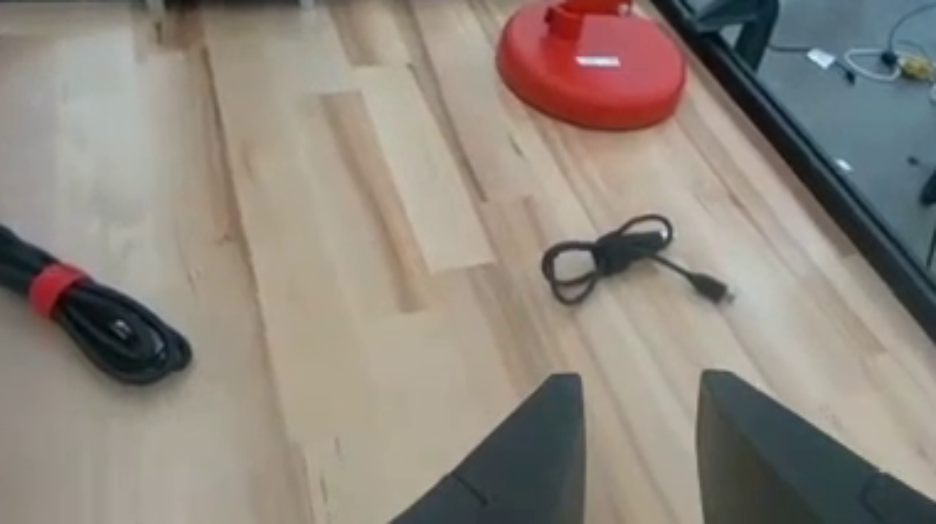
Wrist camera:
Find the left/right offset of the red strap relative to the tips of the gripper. Left: 25.3 cm.
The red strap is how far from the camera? 37.1 cm.
